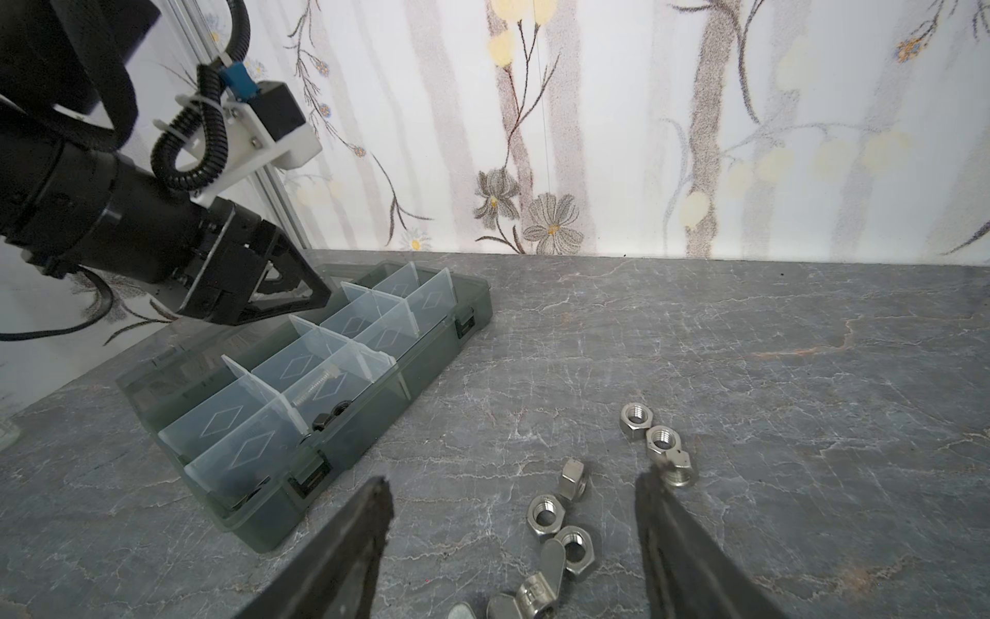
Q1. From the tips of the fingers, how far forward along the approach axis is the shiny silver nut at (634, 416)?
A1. 16.0 centimeters.

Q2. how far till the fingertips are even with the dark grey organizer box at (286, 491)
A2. 10.4 centimeters.

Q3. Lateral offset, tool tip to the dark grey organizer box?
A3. 15.8 centimeters to the left.

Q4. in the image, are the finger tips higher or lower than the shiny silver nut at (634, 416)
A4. Lower.

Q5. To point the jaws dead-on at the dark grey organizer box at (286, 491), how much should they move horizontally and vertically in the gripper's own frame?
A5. 15.8 centimeters to the left / 13.9 centimeters down.

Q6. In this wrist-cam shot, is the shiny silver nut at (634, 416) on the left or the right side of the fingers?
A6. Right.

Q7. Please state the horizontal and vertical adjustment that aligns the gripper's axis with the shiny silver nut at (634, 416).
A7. 10.8 centimeters to the right / 12.3 centimeters down.

